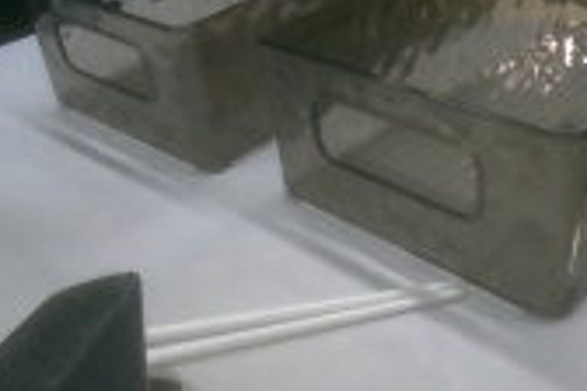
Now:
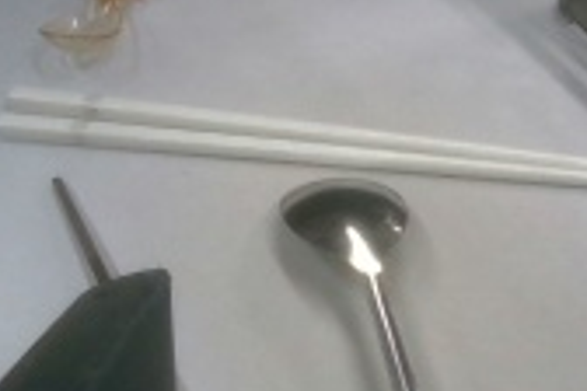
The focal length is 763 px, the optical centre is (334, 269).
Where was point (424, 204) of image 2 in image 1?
[201, 376]
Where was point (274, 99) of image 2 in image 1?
hidden
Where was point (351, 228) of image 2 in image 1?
out of view
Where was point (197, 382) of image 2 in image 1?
out of view
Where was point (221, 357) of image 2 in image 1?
out of view
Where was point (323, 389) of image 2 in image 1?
out of view
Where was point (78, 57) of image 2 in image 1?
out of view
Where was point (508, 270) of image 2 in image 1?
out of view
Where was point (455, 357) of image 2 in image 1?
out of view
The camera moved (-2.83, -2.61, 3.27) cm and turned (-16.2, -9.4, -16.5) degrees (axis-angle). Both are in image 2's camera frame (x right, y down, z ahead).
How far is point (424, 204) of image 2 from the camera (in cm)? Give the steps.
Same point in image 1: (201, 376)
Lens distortion: small
Without the rotation = (201, 376) rotated by (16.2, 9.4, 16.5) degrees = (333, 137)
Shift in x = 333 − 424 = -91 px
Pixels from centre = 333 − 334 = -1 px
Depth = (focal length × move right − pixels from centre × move ahead) ÷ shift = (763 × (-2.83) − (-1) × 3.27) ÷ (-91) = (-2159.29 − (-3.27)) ÷ (-91) = -2156.02 ÷ (-91) = 23.7 cm
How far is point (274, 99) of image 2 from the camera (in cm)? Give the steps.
Same point in image 1: hidden, so can't triangulate
Depth by eye ≈ 27.0 cm
